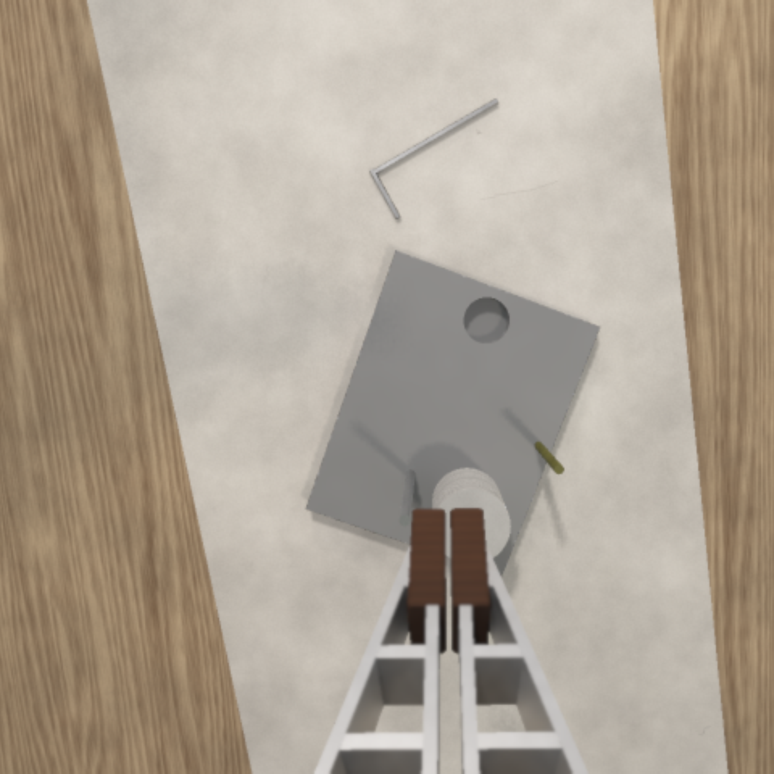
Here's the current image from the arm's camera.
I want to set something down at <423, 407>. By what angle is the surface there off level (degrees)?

0 degrees

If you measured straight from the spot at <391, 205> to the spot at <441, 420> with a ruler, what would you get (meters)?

0.11 metres

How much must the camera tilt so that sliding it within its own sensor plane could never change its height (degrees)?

8 degrees

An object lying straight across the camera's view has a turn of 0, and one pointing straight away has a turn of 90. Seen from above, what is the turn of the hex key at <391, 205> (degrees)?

30 degrees

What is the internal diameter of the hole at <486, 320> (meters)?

0.02 metres

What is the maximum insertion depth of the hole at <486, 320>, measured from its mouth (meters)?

0.01 metres

